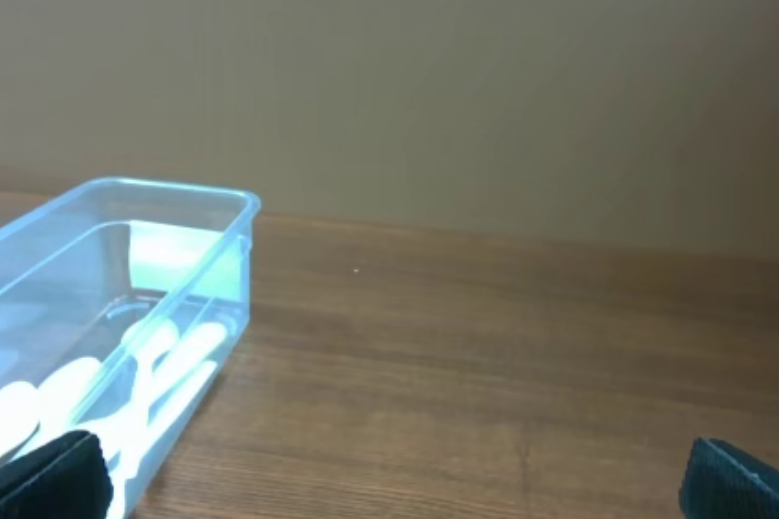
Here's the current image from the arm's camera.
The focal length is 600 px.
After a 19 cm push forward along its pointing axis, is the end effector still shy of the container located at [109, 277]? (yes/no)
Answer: Yes
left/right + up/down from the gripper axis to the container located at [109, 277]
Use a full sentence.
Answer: Aligning the claw with the container located at [109, 277] in the end effector's frame takes 22.1 cm to the left and 14.0 cm down.
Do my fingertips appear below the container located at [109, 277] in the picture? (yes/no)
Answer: Yes.
